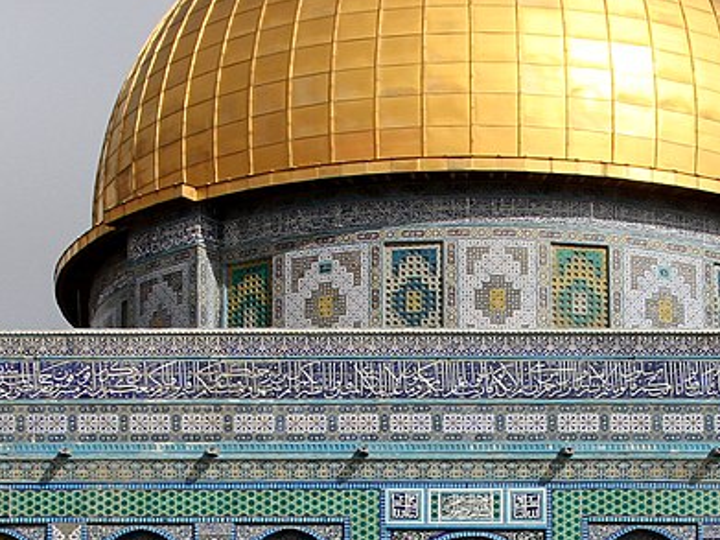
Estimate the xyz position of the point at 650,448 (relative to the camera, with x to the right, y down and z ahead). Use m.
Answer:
(3.02, 1.85, 28.79)

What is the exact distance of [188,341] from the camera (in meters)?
29.3

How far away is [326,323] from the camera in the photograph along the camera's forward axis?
3276 cm

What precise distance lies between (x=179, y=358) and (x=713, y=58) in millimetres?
8718

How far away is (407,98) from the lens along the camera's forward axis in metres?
33.3

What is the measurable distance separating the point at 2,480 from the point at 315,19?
799 cm

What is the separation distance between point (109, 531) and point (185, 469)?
1.02 metres

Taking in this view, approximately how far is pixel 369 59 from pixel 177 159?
2.79 m

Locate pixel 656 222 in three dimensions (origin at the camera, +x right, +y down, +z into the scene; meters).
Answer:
(3.56, -0.58, 33.39)

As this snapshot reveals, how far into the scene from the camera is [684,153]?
3338 centimetres

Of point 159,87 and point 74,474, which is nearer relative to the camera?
point 74,474

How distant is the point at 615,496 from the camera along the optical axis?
2871 centimetres

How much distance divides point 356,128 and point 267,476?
5.84 m

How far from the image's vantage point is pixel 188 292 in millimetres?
33871

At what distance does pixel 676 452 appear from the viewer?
28.8 m

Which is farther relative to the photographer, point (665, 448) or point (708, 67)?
point (708, 67)

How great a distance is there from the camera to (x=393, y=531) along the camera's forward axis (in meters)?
28.7

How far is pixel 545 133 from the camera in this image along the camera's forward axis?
32952 millimetres

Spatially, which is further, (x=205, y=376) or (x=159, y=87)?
(x=159, y=87)

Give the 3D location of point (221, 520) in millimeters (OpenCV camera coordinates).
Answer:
(-1434, 2601, 28945)

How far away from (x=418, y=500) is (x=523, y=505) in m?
1.09
